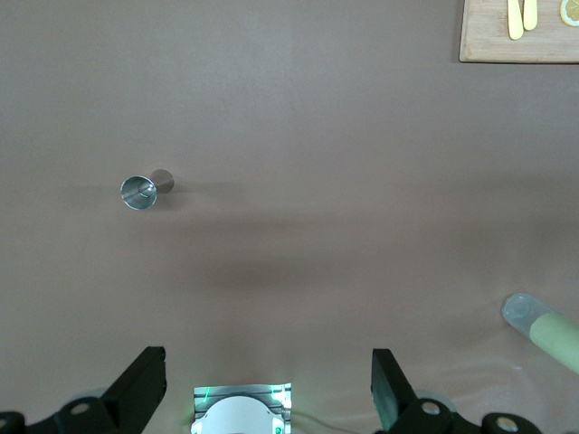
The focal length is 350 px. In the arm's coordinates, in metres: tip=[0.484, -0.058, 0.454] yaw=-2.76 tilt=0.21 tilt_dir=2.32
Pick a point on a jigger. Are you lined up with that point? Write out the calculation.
Jigger: at (139, 190)
Spot straight below the gripper: (264, 181)
Error right in the picture ≈ -0.179 m
Error up in the picture ≈ 0.011 m (as if seen from straight overhead; perspective puts the point's pixel below the landing spot)
Picture right, in the arm's axes = (cos(yaw), sin(yaw)) = (cos(-2.76), sin(-2.76)) = (-0.928, -0.372)
Picture up, in the arm's axes = (-sin(yaw), cos(yaw)) = (0.372, -0.928)
Move = error right * picture right + error up * picture up = -0.179 * (-0.928, -0.372) + 0.011 * (0.372, -0.928) = (0.170, 0.056) m
Goal = tip + move = (0.484, -0.058) + (0.170, 0.056) = (0.654, -0.002) m
Length of the move = sqrt(0.170^2 + 0.056^2) = 0.179 m
Lined up (within 0.02 m)? 0.179 >= 0.02, so no
